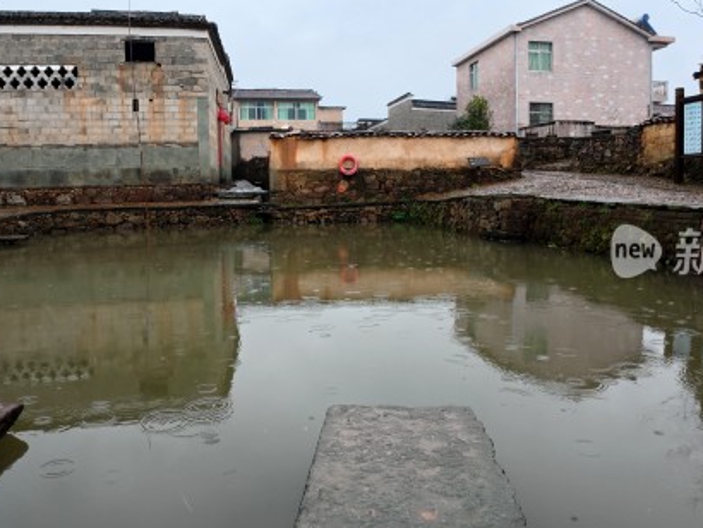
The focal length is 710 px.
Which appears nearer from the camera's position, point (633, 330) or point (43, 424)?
point (43, 424)

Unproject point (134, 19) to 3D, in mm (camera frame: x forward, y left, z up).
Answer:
(18413, 5807, 6526)

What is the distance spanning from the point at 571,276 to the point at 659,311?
2.18 m

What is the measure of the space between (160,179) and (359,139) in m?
5.56

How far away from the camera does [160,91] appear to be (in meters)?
18.9

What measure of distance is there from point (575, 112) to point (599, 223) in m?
20.6

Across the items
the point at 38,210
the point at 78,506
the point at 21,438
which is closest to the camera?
the point at 78,506

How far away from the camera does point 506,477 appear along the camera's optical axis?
3219 mm

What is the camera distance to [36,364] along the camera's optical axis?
5368mm

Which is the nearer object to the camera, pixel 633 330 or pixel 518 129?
pixel 633 330

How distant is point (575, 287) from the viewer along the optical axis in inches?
338

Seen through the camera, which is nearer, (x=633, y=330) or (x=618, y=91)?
(x=633, y=330)

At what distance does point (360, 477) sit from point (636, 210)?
8606 mm

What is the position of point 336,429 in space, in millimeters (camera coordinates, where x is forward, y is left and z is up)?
(3608, 82, -835)

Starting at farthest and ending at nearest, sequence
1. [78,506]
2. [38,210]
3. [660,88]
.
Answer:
[660,88]
[38,210]
[78,506]

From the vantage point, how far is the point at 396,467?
319 centimetres

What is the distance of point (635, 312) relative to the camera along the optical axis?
711cm

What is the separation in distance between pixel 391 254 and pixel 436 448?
8558 millimetres

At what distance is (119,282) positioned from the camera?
909cm

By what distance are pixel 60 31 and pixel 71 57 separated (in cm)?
70

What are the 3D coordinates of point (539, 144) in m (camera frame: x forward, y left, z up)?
(23.94, -6.18, 3.98)

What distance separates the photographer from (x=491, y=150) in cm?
1969

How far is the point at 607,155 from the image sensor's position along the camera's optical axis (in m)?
20.4
